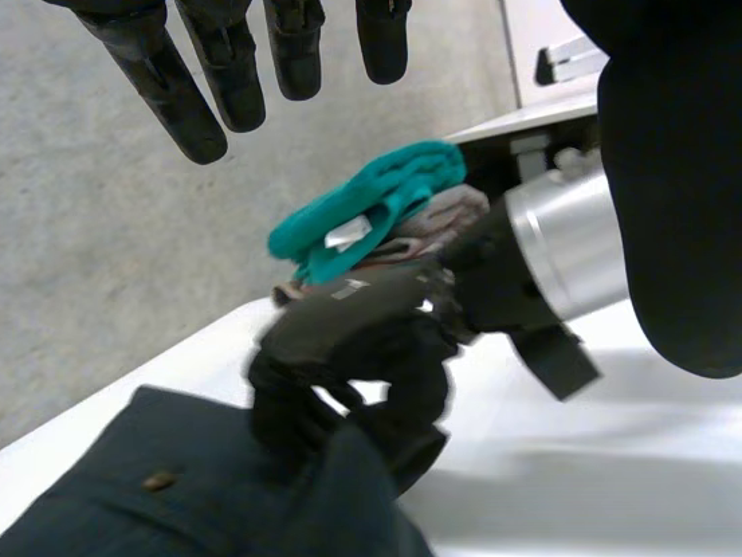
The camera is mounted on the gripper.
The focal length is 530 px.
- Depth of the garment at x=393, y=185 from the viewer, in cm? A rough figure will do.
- From where the picture was taken, the garment at x=393, y=185 is about 54 centimeters away.
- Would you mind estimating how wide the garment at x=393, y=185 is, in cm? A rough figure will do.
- Side to side, the width of the garment at x=393, y=185 is about 7 centimeters.
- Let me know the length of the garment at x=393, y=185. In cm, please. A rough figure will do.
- Taking its longest dimension, the garment at x=393, y=185 measures about 23 centimeters.
